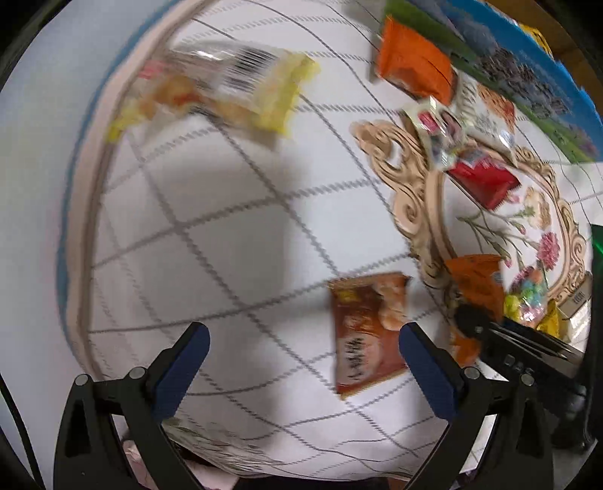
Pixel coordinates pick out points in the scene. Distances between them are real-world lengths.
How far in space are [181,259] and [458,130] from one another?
0.215 m

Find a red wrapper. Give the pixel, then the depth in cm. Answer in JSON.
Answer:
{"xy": [482, 181], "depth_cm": 13.4}

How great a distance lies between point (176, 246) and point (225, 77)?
10.2 cm

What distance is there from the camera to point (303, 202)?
131mm

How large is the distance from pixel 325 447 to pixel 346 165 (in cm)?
24.1

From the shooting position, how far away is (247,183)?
12.4 centimetres

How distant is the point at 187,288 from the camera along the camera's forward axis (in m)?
0.128

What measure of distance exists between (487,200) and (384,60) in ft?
0.422

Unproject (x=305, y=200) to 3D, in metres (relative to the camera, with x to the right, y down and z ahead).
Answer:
(0.000, -0.028, 0.131)

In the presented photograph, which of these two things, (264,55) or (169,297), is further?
(169,297)

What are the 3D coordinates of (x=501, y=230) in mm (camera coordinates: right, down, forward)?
(156, -15, 132)

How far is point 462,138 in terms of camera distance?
13.2cm

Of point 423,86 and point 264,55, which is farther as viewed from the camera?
point 423,86

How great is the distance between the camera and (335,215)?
13.5cm

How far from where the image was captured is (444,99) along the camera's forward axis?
128mm

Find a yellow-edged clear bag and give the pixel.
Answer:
(226, 90)

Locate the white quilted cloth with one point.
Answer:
(211,242)

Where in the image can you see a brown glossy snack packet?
(368,331)

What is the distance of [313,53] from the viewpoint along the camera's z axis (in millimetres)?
107

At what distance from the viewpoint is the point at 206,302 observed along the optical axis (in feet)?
0.424
